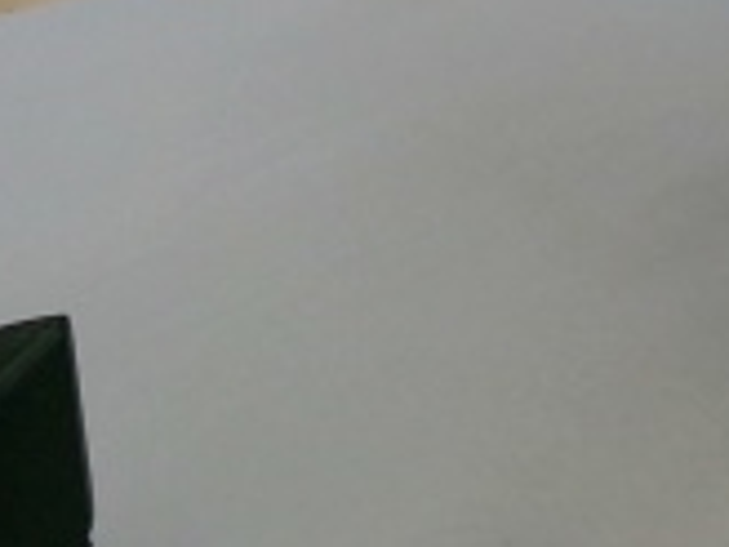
Prompt: which is deeper point (x=477, y=371) or point (x=384, y=171)
A: point (x=384, y=171)
B: point (x=477, y=371)
Response: A

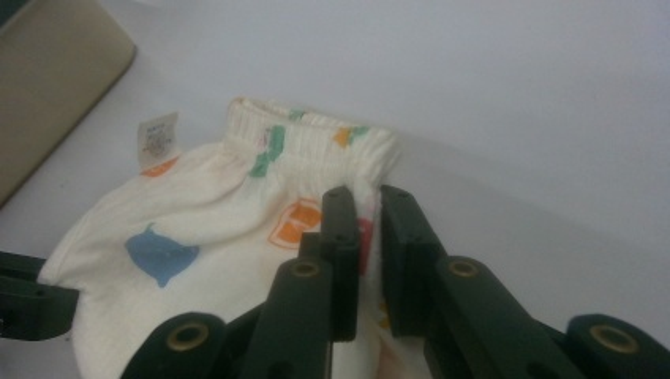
Prompt: which is deeper point (x=324, y=294) or point (x=105, y=248)
A: point (x=324, y=294)
B: point (x=105, y=248)
Response: B

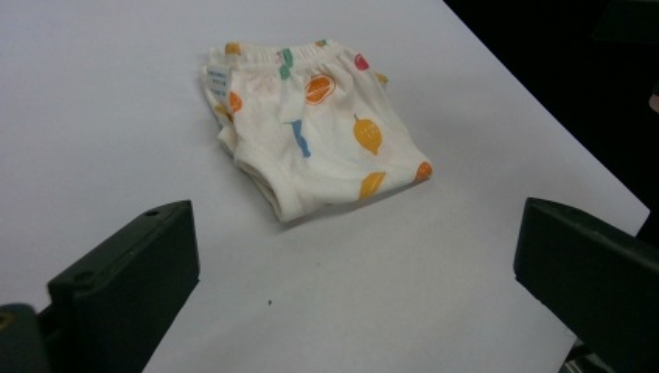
Prompt: which is deeper point (x=177, y=36) or point (x=135, y=191)
A: point (x=177, y=36)
B: point (x=135, y=191)
Response: A

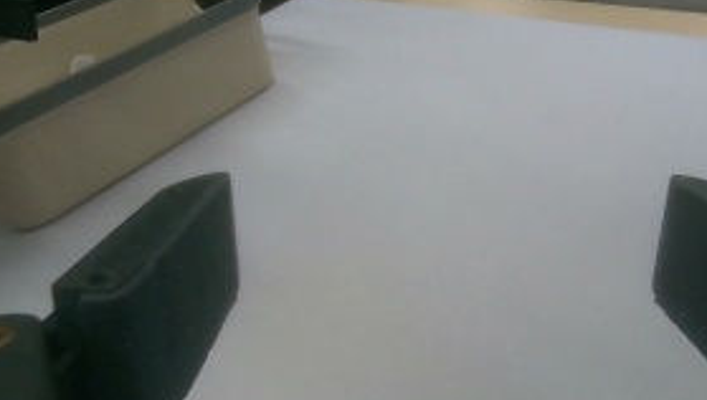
Prompt: which is deeper point (x=637, y=211) or point (x=518, y=345)
A: point (x=637, y=211)
B: point (x=518, y=345)
Response: A

